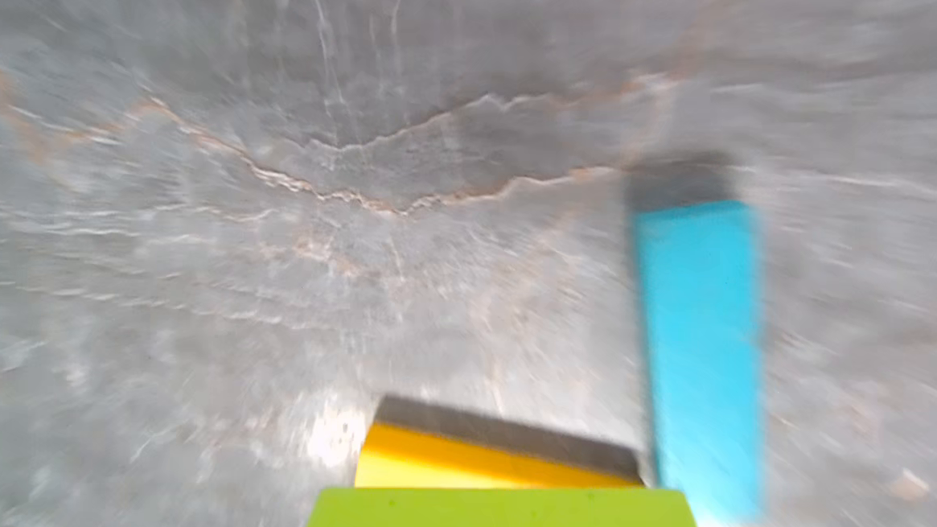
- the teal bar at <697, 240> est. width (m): 0.031
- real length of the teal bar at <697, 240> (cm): 9.2
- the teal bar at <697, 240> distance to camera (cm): 14.5
